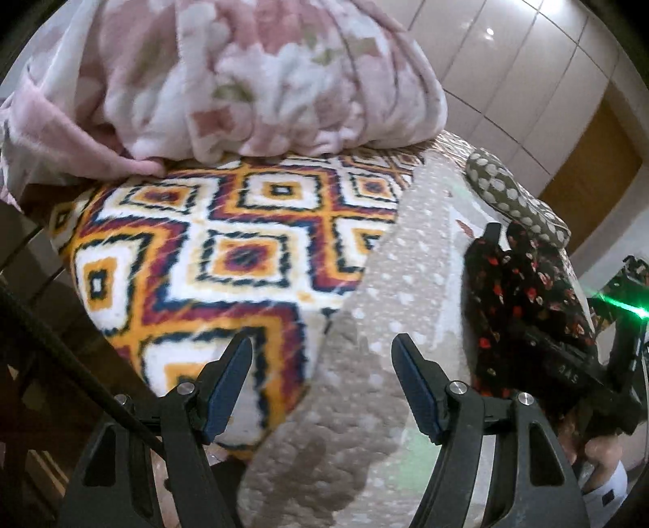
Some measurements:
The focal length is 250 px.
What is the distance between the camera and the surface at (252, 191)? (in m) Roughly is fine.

Its depth is about 0.28 m.

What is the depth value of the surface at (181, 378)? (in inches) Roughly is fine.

5 in, roughly.

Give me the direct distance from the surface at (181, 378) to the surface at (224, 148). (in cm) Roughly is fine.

About 28 cm apart.

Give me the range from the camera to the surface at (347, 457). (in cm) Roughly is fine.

Maybe 13 cm.

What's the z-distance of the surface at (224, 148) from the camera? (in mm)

283 mm from the camera.

